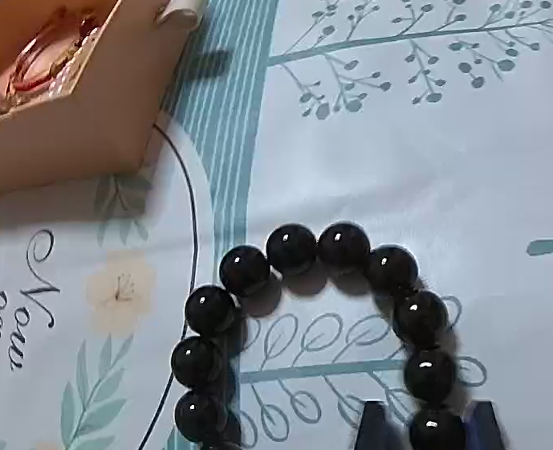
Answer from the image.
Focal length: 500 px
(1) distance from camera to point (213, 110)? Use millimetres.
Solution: 199 mm
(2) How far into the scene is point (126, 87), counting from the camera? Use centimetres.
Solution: 18.6 cm
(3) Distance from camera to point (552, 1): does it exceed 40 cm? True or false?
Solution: false
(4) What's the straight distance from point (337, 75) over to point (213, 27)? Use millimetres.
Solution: 80 mm
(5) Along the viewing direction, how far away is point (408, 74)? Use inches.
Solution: 7.0 in
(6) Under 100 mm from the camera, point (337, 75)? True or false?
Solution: false
